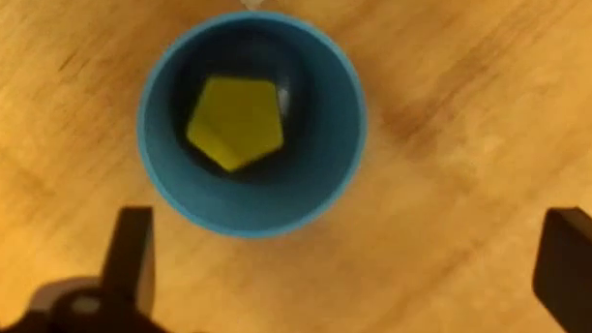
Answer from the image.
> Where in the image do you see the cup, and how far from the camera (in millimeters)? Format: JSON
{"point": [320, 152], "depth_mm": 275}
